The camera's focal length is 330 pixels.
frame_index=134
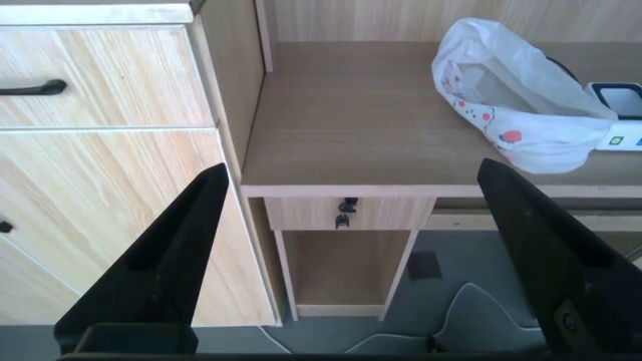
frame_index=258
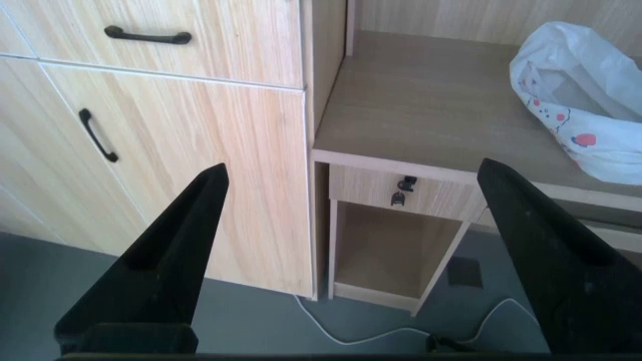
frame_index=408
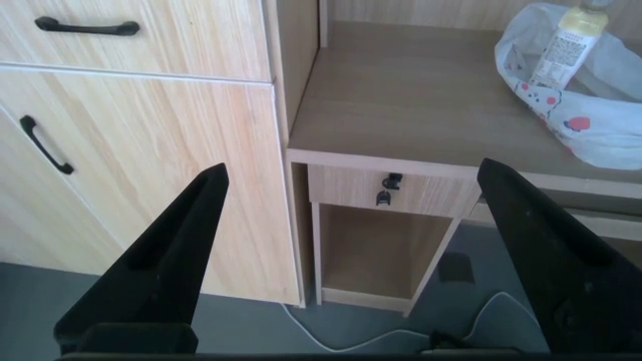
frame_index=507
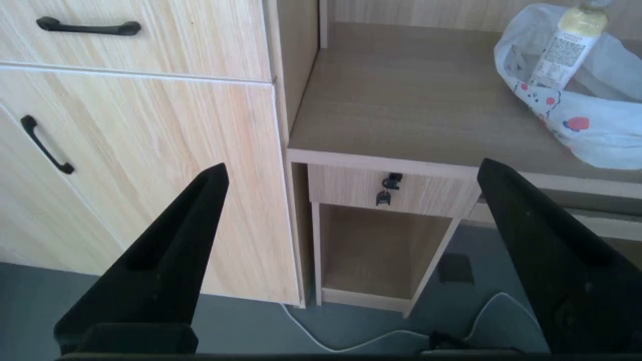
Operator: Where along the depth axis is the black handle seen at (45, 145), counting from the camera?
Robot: ~55.1 cm.
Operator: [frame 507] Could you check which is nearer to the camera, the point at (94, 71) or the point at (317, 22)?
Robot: The point at (94, 71).
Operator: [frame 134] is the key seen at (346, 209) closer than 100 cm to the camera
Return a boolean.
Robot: True
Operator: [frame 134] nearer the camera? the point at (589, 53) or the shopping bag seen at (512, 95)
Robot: The shopping bag seen at (512, 95).
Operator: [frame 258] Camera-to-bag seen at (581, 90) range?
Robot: ~61.5 cm.
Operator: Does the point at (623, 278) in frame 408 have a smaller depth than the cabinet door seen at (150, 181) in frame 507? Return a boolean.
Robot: True
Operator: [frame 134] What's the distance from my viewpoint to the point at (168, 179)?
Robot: ~47.6 cm.
